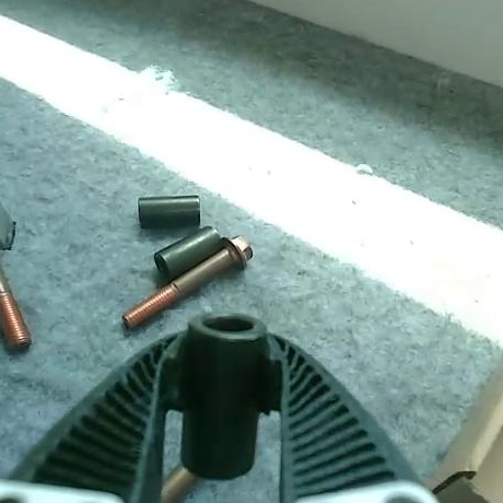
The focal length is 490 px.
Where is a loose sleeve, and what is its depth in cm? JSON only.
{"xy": [170, 211], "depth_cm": 27.6}
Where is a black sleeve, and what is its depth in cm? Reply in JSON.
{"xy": [219, 409], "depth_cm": 11.7}
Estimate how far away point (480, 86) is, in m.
0.415
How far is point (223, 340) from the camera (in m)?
0.114
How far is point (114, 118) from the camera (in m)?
0.350
